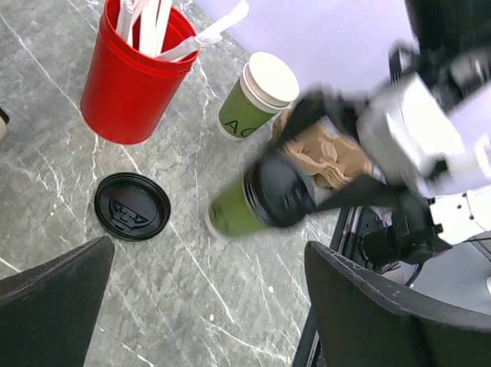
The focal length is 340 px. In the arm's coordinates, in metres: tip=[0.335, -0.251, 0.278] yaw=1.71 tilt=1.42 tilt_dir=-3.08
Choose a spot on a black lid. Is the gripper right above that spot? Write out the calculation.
Black lid: at (132, 207)
Spot straight below the gripper: (99, 332)
Gap right in the image: about 0.010 m
Gap up in the image: about 0.146 m
Image right, in the arm's axes = (cos(yaw), sin(yaw)) = (cos(1.71), sin(1.71)) = (-0.139, 0.990)
Image up, in the arm's axes = (-sin(yaw), cos(yaw)) = (-0.990, -0.139)
Move = gap right * image right + gap up * image up = 0.010 * (-0.139, 0.990) + 0.146 * (-0.990, -0.139) = (-0.146, -0.010) m
Target = tip + move = (0.335, -0.251) + (-0.146, -0.010) = (0.189, -0.261) m
Length of the move = sqrt((-0.146)^2 + (-0.010)^2) = 0.146 m
Lined up (within 0.02 m)? 0.146 >= 0.02, so no
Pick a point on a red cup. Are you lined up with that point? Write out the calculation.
Red cup: at (130, 87)
Spot straight below the gripper: (99, 332)
Gap right in the image: about -0.031 m (as if seen from straight overhead; perspective puts the point's pixel right of the landing spot)
Gap up in the image: about 0.241 m
Image right, in the arm's axes = (cos(yaw), sin(yaw)) = (cos(1.71), sin(1.71)) = (-0.139, 0.990)
Image up, in the arm's axes = (-sin(yaw), cos(yaw)) = (-0.990, -0.139)
Move = gap right * image right + gap up * image up = -0.031 * (-0.139, 0.990) + 0.241 * (-0.990, -0.139) = (-0.234, -0.064) m
Target = tip + move = (0.335, -0.251) + (-0.234, -0.064) = (0.101, -0.315) m
Length of the move = sqrt((-0.234)^2 + (-0.064)^2) = 0.243 m
Lined up (within 0.02 m)? 0.243 >= 0.02, so no
